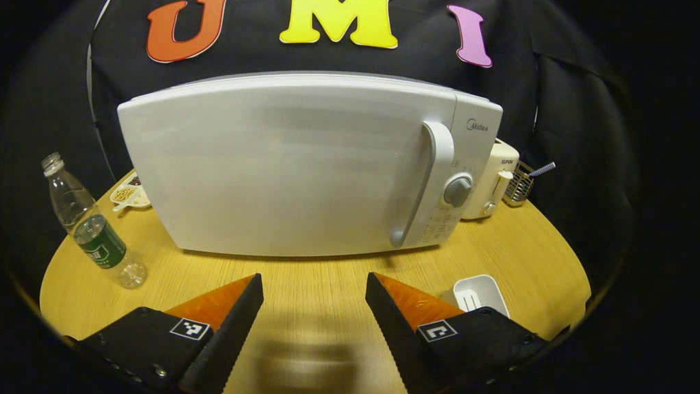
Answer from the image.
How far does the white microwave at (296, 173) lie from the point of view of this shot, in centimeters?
19.1 cm
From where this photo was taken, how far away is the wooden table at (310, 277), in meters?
0.261 m
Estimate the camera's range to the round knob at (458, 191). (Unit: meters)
0.236 m
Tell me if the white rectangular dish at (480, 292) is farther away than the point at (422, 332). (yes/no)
yes
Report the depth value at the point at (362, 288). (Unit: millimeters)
256 mm
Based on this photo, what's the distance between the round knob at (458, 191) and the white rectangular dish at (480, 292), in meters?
0.161 m
